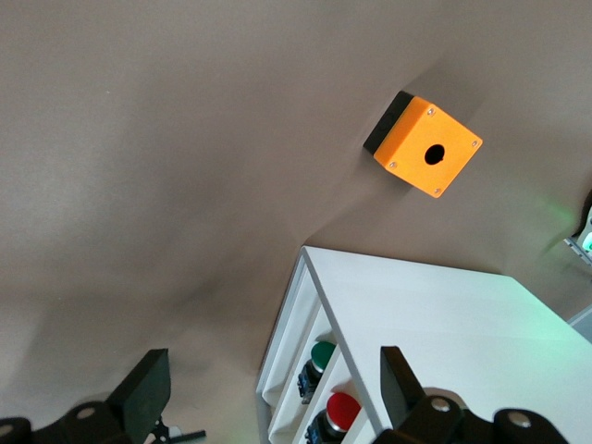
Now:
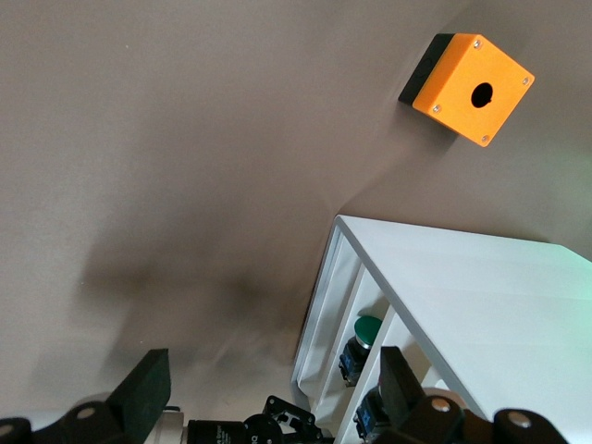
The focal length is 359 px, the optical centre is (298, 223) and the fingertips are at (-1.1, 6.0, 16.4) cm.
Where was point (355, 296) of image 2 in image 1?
[313, 323]
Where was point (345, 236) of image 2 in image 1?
[308, 268]
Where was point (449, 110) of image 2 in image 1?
[404, 166]
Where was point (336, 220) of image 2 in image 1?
[301, 250]
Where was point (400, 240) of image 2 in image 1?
[357, 274]
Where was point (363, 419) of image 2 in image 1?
[312, 437]
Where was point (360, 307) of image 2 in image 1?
[317, 334]
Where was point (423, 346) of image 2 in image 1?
[357, 386]
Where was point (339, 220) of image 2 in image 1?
[304, 251]
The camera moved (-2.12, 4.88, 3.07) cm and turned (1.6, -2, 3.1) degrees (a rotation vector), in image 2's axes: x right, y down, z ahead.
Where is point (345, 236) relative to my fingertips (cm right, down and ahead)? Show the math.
Match in image 1: (308, 268)
Lens distortion: small
Without the rotation = (308, 268) rotated by (-1.6, 2, -3.1) degrees = (323, 277)
Shift in y = 277 - 236 = 41 px
Pixels from centre = 277 - 223 = 54 px
Depth = (focal length · move down - pixels from centre · move ahead) / shift = (359 · 4.88 - 54 · 3.07) / 41 = (1751.92 - 165.78) / 41 = 1586.14 / 41 = 38.7 cm
Right of the camera = (x - centre x) · depth / focal length = (345 - 298) · 38.7 / 359 = 5.1 cm
Down from the camera = (y - centre y) · depth / focal length = (236 - 223) · 38.7 / 359 = 1.4 cm
From the fingertips = (right, down, depth) - fingertips = (5.1, 1.4, 38.7) - (-1.1, 6.0, 16.4) = (6.2, -4.6, 22.3) cm
Would the fingertips close on that exact spot? no
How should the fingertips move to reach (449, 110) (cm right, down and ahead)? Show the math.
Match in image 1: (404, 166)
Lens distortion: small
Without the rotation = (404, 166) rotated by (-1.6, 2, -3.1) degrees = (414, 170)
Shift in y = 170 - 110 = 60 px
Pixels from centre = 170 - 223 = -53 px
Depth = (focal length · move down - pixels from centre · move ahead) / shift = (359 · 4.88 - (-53) · 3.07) / 60 = (1751.92 - (-162.71)) / 60 = 1914.63 / 60 = 31.9 cm
Right of the camera ≈ 13.5 cm
Down from the camera ≈ -10.1 cm
From the fingertips = (right, down, depth) - fingertips = (13.5, -10.1, 31.9) - (-1.1, 6.0, 16.4) = (14.6, -16.1, 15.5) cm
Would the fingertips close on that exact spot? no
